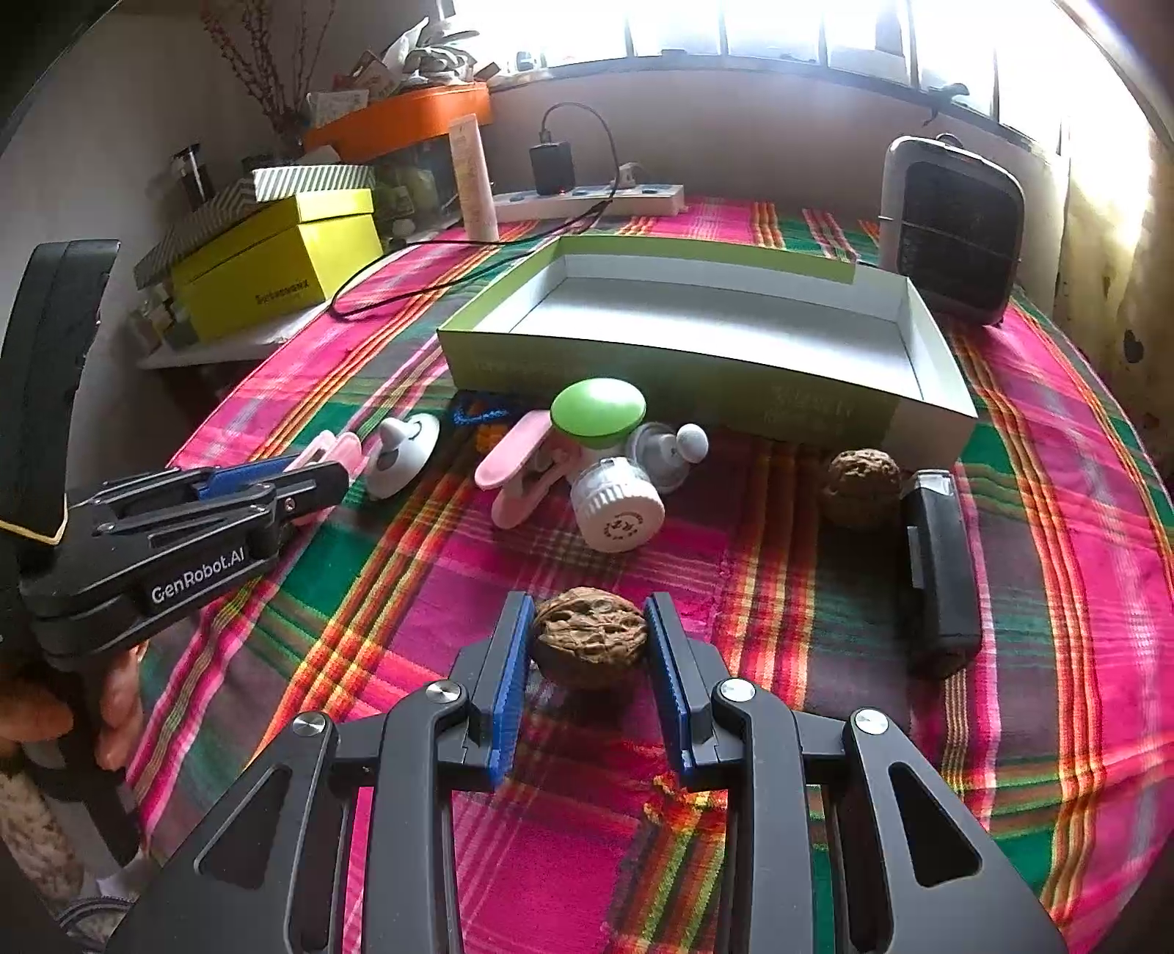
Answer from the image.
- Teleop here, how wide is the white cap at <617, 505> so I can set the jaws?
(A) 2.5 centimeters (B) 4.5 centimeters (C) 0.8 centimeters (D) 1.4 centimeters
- A
